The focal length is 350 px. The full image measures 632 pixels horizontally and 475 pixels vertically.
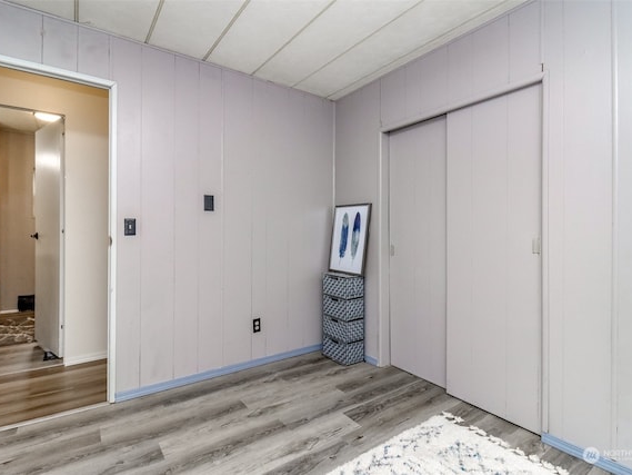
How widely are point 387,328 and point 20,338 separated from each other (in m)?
3.77

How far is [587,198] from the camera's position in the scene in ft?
5.95

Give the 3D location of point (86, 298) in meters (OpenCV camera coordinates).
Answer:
(-2.08, 0.55, 3.13)

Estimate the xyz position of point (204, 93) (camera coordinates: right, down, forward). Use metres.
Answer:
(-0.87, -1.12, 2.73)

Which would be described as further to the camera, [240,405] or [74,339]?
[74,339]

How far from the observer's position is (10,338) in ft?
11.9

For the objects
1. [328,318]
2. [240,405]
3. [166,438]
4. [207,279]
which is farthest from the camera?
[328,318]

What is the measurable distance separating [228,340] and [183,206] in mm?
1139

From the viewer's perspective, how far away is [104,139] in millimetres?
3183

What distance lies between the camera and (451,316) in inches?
98.5

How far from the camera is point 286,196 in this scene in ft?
10.5

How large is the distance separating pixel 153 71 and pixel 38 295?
8.41ft

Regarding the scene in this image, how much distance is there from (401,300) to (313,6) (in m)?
2.21

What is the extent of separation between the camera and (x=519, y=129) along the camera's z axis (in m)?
2.11

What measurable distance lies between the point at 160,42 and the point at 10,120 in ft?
11.6

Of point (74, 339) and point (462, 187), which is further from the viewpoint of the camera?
point (74, 339)

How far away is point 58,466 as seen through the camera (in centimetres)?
170

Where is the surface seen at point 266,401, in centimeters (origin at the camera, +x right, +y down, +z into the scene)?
(-34, 112, 239)

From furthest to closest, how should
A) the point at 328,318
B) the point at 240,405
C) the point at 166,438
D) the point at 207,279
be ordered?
the point at 328,318 > the point at 207,279 > the point at 240,405 > the point at 166,438

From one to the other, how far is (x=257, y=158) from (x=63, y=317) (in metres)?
2.19

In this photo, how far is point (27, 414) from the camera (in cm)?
217

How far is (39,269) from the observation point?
11.3 feet

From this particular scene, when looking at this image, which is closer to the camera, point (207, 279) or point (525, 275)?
point (525, 275)
